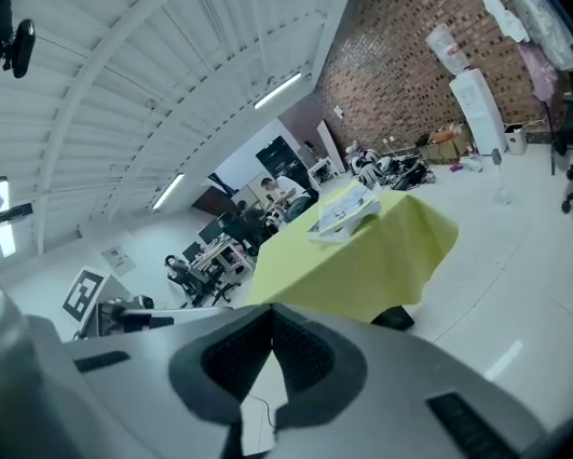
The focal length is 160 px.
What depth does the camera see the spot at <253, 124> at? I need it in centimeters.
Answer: The camera is 384.6 centimeters from the spot at <253, 124>.
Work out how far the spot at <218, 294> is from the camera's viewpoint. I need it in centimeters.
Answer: Somewhere near 274.1 centimeters.
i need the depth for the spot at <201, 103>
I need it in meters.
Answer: Maybe 2.160 meters.
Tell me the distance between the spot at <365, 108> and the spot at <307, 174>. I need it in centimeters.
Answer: Around 191.8 centimeters, point to point.
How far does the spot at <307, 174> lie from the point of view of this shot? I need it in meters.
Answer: Estimated at 2.755 meters.
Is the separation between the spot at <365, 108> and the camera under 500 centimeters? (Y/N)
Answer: Y
